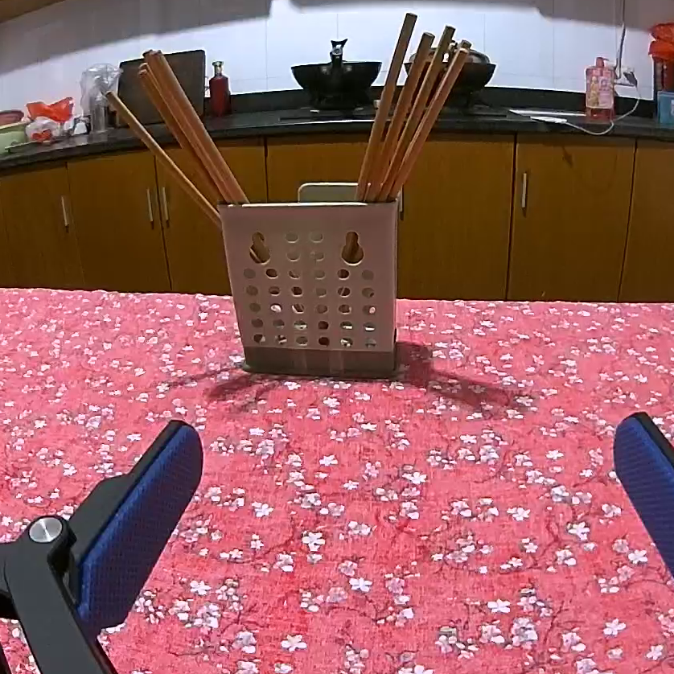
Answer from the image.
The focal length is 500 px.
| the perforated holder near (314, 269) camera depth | 0.367 metres. |
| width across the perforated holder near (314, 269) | 0.130 metres. |
